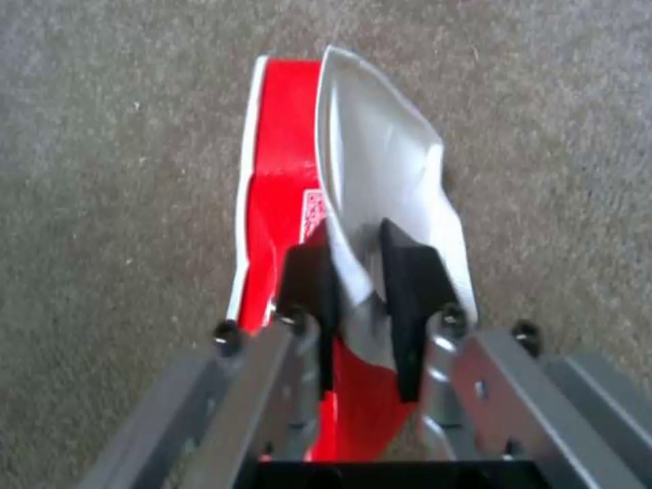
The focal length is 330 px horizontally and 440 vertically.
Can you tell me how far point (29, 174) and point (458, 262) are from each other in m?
0.25

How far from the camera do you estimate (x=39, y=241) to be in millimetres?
184

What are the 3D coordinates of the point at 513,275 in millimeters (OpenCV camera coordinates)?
(85, 11, 150)

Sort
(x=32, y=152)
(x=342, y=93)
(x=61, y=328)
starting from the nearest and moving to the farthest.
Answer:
(x=342, y=93)
(x=61, y=328)
(x=32, y=152)

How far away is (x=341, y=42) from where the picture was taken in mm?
197

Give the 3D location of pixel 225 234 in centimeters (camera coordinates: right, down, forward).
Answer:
(-5.3, -0.4, 17.3)

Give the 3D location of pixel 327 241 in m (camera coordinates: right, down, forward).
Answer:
(0.000, -0.001, 0.113)

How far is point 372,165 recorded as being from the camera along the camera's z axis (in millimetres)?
142

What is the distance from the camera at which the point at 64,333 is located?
16.7cm

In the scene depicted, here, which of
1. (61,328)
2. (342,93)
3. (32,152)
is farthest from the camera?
(32,152)

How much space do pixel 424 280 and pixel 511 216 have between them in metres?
0.09

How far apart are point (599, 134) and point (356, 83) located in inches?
5.00

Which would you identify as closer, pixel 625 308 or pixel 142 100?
pixel 625 308

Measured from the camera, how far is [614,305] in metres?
0.14

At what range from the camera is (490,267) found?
0.498ft

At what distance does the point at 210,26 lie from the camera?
8.42 inches

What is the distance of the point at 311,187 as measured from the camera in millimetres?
143

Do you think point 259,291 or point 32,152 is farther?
point 32,152

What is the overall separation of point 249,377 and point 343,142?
0.09 meters

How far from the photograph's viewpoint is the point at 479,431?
0.241ft

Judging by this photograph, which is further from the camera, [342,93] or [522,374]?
[342,93]

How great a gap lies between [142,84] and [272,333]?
0.619 ft

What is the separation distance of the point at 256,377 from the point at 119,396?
0.13m
